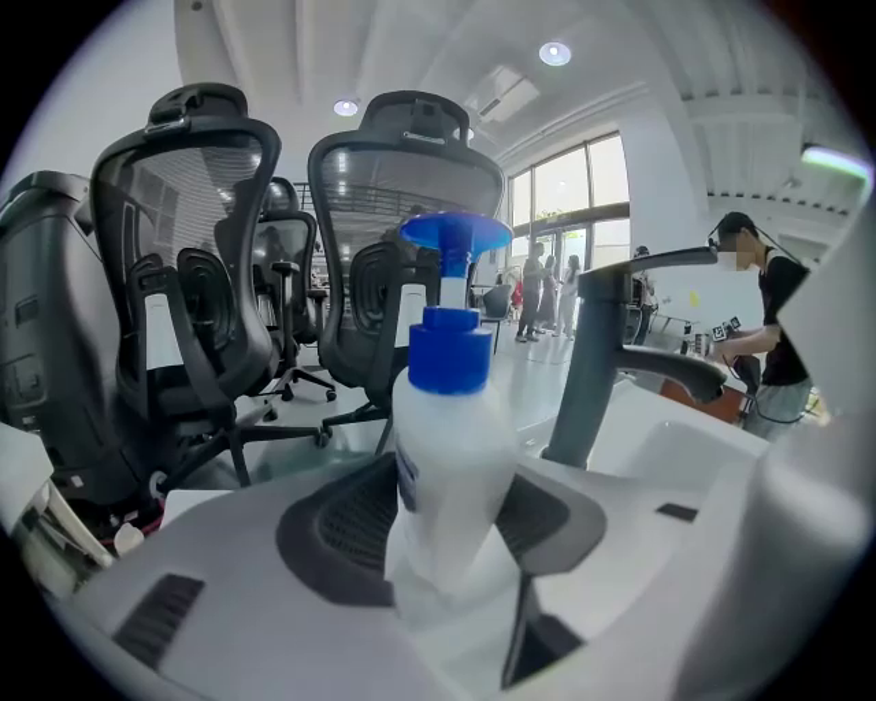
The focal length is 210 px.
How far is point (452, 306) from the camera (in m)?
0.08
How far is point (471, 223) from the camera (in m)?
0.07
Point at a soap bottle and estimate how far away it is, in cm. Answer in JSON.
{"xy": [455, 434], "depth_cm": 6.6}
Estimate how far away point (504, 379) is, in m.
1.58
